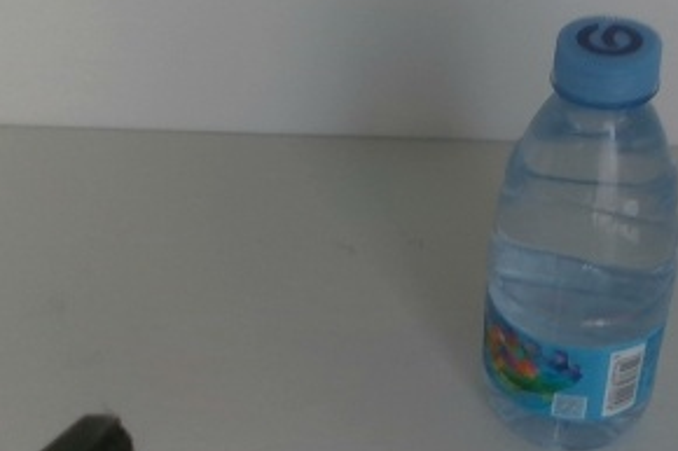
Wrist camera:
[request] Can you tell whether the cap at <604, 75> is broader than 1.3 cm? (yes/no)
[reply] Yes.
[request] What is the distance between the camera and the bottle label at <585, 384>?
[reply] About 37.4 cm.
[request] Say the depth of the cap at <604, 75>.
[reply] About 33.0 cm.
